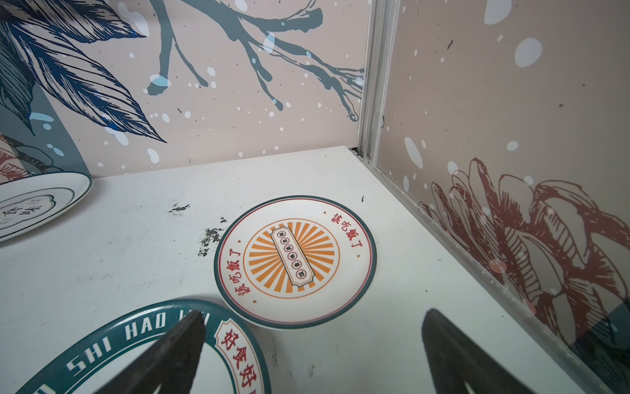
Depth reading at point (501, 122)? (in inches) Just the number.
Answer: 10
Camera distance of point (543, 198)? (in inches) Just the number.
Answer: 9
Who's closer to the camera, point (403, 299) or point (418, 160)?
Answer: point (403, 299)
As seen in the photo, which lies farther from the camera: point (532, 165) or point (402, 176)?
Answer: point (402, 176)
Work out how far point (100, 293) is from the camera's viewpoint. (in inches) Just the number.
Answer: 9
